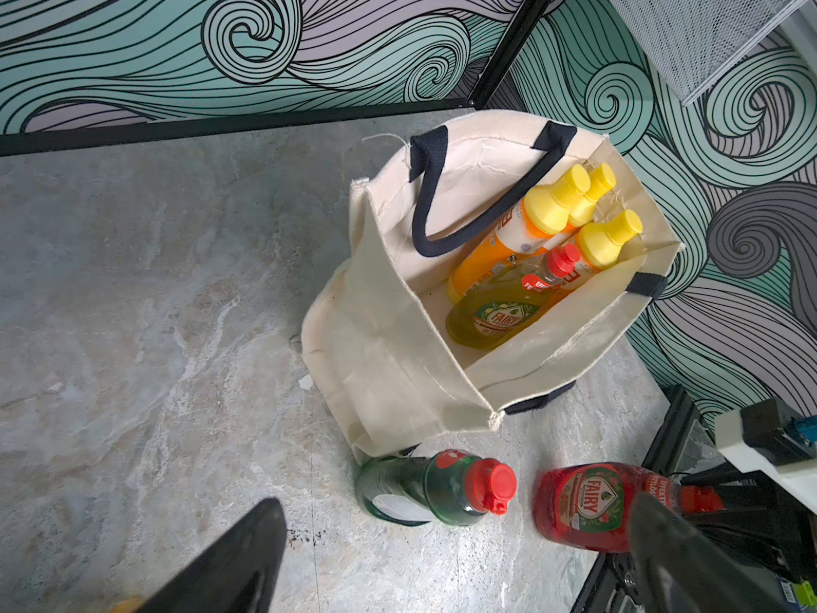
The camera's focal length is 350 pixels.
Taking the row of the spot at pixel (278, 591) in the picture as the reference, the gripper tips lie above it.
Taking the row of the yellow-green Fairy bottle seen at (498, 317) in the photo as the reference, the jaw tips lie below it.
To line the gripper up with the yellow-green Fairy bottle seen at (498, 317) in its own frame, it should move 5 cm to the right and 12 cm down.
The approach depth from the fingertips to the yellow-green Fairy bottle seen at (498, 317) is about 32 cm.
